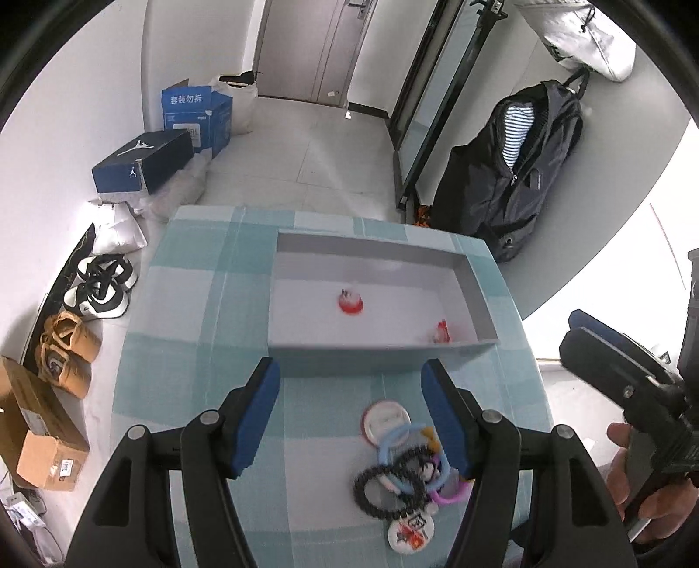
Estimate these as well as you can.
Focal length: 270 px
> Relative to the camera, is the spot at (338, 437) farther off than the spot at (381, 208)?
no
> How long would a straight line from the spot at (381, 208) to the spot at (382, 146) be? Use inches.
approximately 29.4 inches
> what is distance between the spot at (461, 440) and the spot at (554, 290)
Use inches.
approximately 19.4 inches
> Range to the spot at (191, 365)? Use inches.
approximately 7.2 inches
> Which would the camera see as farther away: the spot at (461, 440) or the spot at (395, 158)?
the spot at (395, 158)
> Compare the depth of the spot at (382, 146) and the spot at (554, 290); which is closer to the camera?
the spot at (554, 290)
